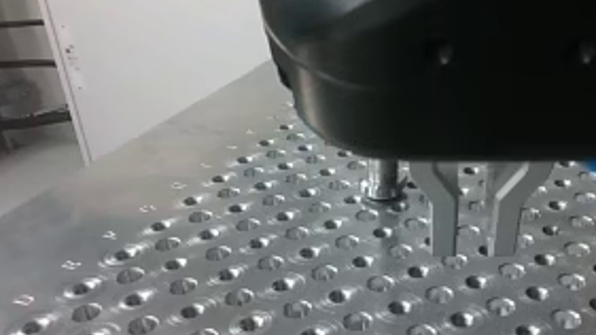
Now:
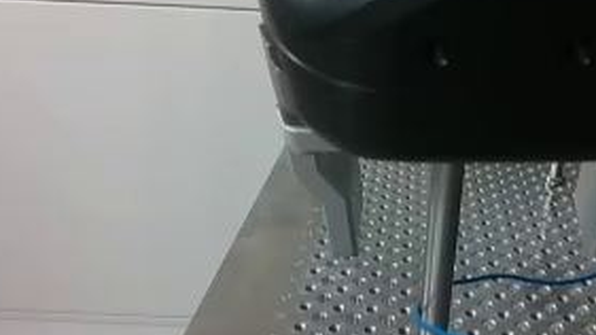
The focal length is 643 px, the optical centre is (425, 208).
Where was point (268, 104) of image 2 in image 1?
hidden
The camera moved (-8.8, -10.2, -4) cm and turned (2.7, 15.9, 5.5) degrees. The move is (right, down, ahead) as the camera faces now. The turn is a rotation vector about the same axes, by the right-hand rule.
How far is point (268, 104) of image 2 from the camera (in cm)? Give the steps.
In image 1: hidden, so can't triangulate
Depth ≈ 118.1 cm
